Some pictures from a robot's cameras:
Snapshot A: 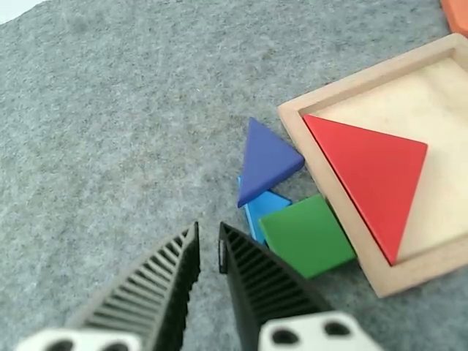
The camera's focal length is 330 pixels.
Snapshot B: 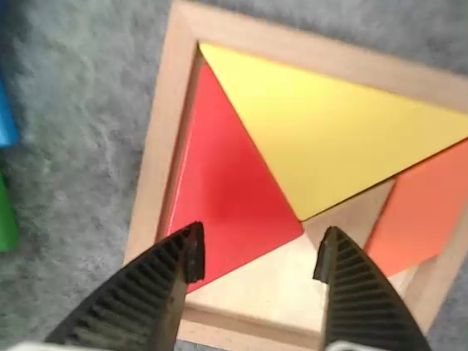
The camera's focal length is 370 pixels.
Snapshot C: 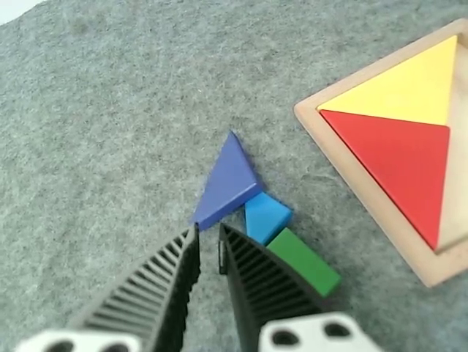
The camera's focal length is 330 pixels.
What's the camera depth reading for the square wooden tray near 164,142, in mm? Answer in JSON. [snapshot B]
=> {"answer_mm": 135}
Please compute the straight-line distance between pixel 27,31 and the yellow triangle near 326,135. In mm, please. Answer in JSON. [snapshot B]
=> {"answer_mm": 111}
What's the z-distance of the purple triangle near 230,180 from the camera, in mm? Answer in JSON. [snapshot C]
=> {"answer_mm": 187}
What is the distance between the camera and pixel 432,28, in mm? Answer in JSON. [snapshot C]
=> {"answer_mm": 222}
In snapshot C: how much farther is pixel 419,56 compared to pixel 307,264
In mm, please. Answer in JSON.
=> {"answer_mm": 50}
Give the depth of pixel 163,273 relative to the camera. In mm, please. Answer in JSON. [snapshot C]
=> {"answer_mm": 100}
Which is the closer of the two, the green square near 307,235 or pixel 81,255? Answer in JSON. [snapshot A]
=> {"answer": "green square near 307,235"}
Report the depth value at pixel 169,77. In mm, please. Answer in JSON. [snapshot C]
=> {"answer_mm": 260}
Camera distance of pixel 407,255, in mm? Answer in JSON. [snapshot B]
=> {"answer_mm": 137}
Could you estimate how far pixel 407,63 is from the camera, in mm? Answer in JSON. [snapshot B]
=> {"answer_mm": 125}
